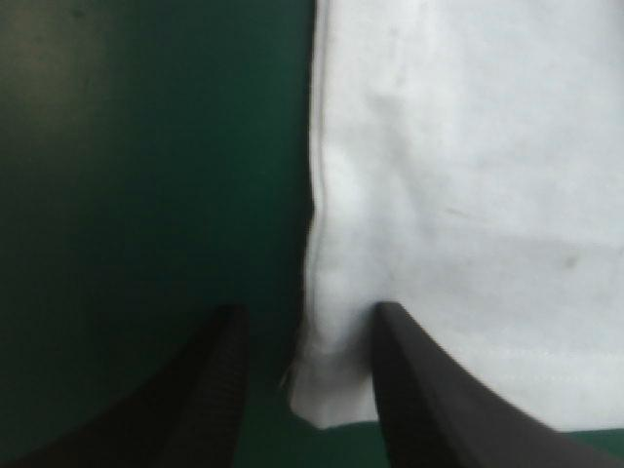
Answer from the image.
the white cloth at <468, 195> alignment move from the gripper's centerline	right by 35 millimeters; up by 36 millimeters
